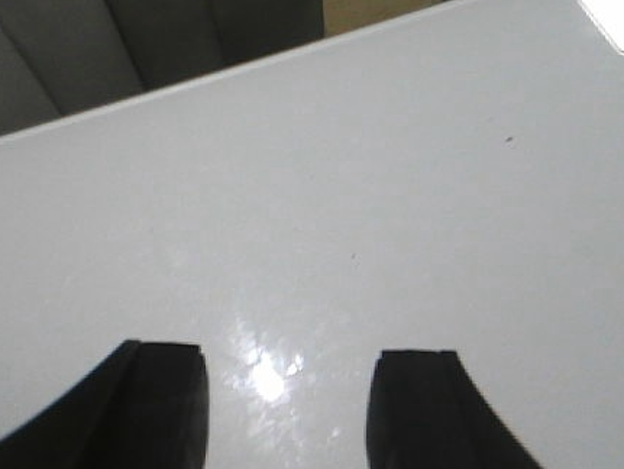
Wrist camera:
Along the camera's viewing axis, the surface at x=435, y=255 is 52.3 cm out.
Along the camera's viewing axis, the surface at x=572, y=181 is 54.1 cm out.
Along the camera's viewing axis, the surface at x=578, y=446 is 43.0 cm out.
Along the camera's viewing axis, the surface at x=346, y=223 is 55.2 cm out.
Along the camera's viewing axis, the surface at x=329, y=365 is 48.5 cm out.
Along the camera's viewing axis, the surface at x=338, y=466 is 44.5 cm out.
